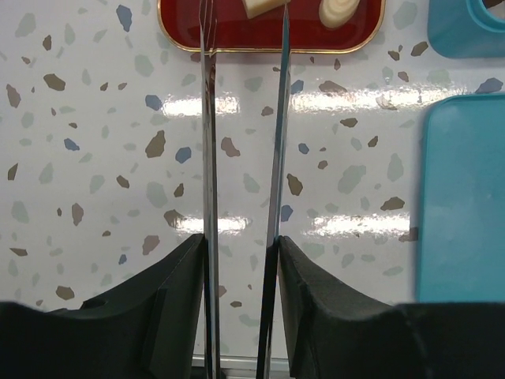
From the gripper, is the teal tin @ <463, 29> toward the right or left edge of the image? -> right
Where is the teal tin @ <463, 29> relative to the red tray @ <241, 35> in the image, left or right? -> right
Would the fingertips stop short of being level with the teal tin @ <463, 29> if the gripper moved 10 inches the way it points? (Y/N) -> N
